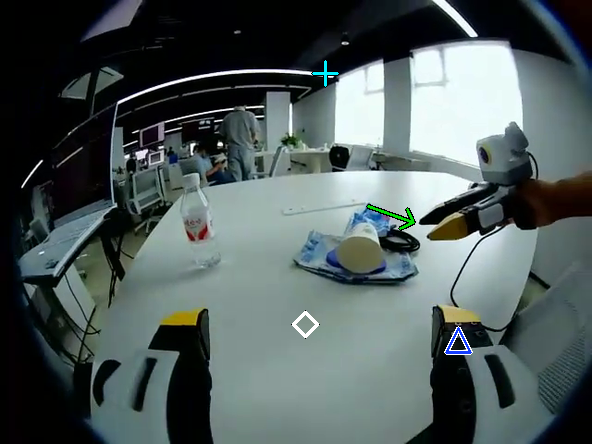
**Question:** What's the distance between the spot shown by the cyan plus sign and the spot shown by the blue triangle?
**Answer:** 195.1 inches

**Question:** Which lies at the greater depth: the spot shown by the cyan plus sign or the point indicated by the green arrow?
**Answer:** The spot shown by the cyan plus sign

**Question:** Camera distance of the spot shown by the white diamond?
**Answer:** 9.2 inches

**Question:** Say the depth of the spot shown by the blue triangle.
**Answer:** 2.3 inches

